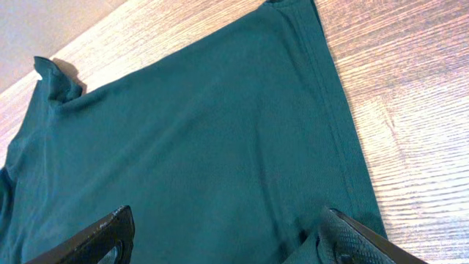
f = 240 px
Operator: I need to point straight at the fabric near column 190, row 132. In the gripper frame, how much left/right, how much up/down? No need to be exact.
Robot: Left: 5 cm, then down: 4 cm
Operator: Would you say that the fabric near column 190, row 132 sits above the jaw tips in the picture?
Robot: Yes
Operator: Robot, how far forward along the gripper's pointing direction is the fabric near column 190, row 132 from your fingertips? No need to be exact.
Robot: 18 cm
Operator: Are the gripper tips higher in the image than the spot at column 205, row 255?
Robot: Yes
